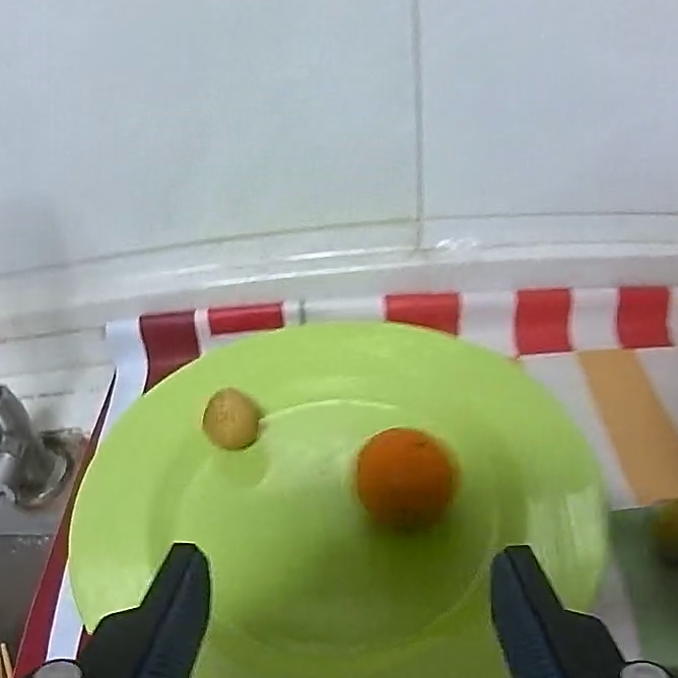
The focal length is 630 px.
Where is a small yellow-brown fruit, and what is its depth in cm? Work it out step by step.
Pixel: (230, 421)
Opposite edges: (210, 398), (253, 441)
Apparent span = √((253 - 210)² + (441 - 398)²) = 61 px
True span ≈ 2.8 cm
Distance from the camera = focal length × true span / apparent span = 630 × 2.8 / 61 = 28.9 cm
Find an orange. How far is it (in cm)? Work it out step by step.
Pixel: (405, 472)
Opposite edges: (355, 479), (457, 479)
Apparent span = 457 - 355 = 102 px
True span ≈ 3.9 cm
Distance from the camera = focal length × true span / apparent span = 630 × 3.9 / 102 = 24.1 cm
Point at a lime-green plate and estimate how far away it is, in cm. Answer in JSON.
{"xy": [348, 641], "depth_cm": 21.2}
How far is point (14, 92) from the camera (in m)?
0.251
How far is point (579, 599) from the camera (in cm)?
20.2
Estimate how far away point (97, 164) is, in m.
0.285
